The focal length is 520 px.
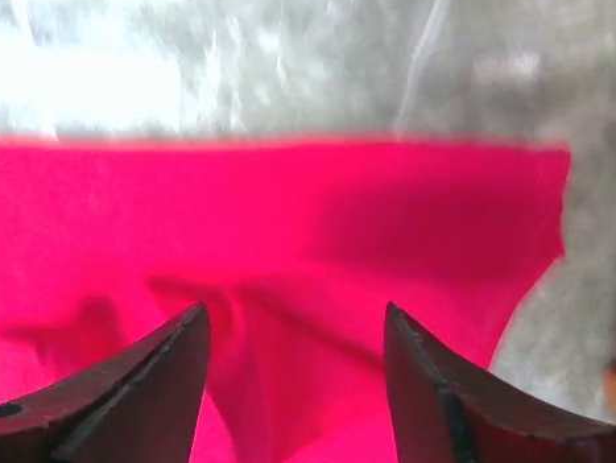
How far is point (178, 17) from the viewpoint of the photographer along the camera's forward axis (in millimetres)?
189

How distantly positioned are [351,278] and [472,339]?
6.5cm

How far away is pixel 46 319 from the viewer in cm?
21.2

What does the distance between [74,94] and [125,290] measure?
78 millimetres

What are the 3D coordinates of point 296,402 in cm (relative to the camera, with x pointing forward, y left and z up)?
(22.0, 0.5, -7.4)

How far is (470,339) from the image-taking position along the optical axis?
0.764 ft

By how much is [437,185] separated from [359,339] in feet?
0.242

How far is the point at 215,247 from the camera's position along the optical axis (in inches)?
8.30

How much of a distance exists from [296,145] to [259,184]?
2.1 cm

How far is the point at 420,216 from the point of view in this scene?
21.6 cm

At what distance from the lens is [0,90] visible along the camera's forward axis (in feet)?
0.623

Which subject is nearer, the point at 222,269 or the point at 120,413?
the point at 120,413

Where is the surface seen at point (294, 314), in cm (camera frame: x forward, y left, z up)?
(22.0, 0.6, -3.5)

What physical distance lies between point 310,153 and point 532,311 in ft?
0.406

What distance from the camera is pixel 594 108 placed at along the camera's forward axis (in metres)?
0.210

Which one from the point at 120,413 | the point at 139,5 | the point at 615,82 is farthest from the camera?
the point at 615,82

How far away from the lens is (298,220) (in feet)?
0.694

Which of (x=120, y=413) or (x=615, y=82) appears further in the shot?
(x=615, y=82)

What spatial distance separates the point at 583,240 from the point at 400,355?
0.489ft

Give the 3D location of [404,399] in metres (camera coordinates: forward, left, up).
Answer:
(0.113, -0.021, -0.037)

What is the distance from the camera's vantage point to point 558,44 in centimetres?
20.3

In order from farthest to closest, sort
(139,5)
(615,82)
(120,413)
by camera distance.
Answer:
(615,82)
(139,5)
(120,413)

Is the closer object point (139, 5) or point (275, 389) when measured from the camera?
point (139, 5)
